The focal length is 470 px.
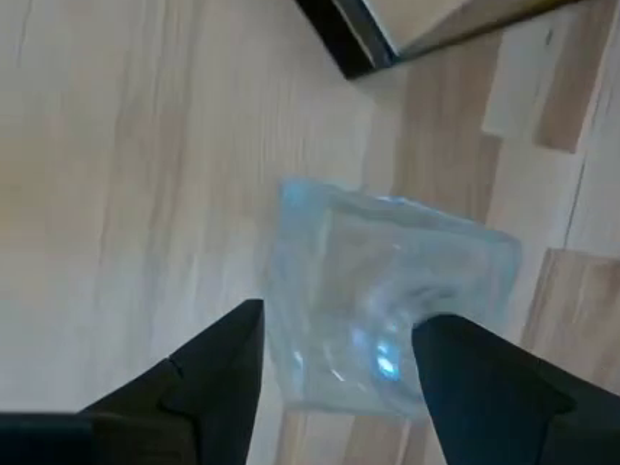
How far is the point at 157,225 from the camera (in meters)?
0.166

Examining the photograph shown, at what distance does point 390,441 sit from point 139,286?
0.126 metres

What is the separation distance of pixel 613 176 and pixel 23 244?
0.233 meters

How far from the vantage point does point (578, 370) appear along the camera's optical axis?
0.218 metres

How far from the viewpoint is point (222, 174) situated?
167mm

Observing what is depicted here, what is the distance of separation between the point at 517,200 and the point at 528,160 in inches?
0.66

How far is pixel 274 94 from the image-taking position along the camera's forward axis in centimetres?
16.5

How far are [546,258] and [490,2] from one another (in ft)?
0.348

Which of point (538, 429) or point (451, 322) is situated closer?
point (538, 429)

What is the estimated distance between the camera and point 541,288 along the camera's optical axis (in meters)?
0.204

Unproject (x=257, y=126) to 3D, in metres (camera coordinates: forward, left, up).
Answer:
(0.166, 0.019, 0.037)

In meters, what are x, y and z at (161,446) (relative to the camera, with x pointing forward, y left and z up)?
(0.044, 0.014, -0.020)

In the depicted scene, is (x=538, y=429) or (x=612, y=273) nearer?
(x=538, y=429)

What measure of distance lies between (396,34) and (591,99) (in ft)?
0.373

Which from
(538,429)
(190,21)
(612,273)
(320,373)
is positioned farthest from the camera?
(612,273)

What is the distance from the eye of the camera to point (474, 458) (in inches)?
3.03

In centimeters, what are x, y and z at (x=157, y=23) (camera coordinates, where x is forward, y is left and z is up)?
(15.3, 5.0, 6.8)

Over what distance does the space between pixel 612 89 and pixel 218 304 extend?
0.592ft

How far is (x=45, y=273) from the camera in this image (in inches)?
6.35

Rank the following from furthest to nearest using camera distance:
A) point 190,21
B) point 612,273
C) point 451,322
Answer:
1. point 612,273
2. point 190,21
3. point 451,322

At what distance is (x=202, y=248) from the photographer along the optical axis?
0.559ft

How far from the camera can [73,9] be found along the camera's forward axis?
0.147 metres

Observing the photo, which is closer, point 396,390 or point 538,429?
point 538,429
